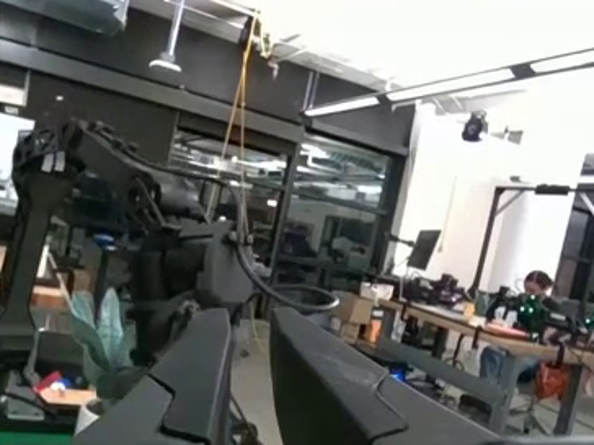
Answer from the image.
<question>Give an estimate of the distance between the point at column 446, row 294 and the point at column 5, row 36. Give it in metres. Answer in a sentence.</question>
<answer>The point at column 446, row 294 and the point at column 5, row 36 sit about 3.32 m from each other.</answer>
<question>Can you estimate how far the point at column 222, row 79 is from the point at column 346, row 147 in metres? Answer in a sentence.</question>
<answer>The estimated distance from the point at column 222, row 79 to the point at column 346, row 147 is 1.28 m.</answer>
<question>Taking 0.3 m as the threshold, is the point at column 162, row 211 beyond it from the camera? Answer yes or no.</question>
<answer>Yes.</answer>
<question>Depth-wise, the point at column 5, row 36 or the point at column 346, row 147: which comes first? Answer in a sentence.</question>
<answer>Comparing the point at column 5, row 36 and the point at column 346, row 147, the smaller distance from the camera belongs to the point at column 5, row 36.</answer>
<question>which one is more distant the point at column 446, row 294 or the point at column 302, row 106
Answer in a sentence.</question>
<answer>For the point at column 446, row 294 versus the point at column 302, row 106, the deeper object is the point at column 302, row 106.</answer>
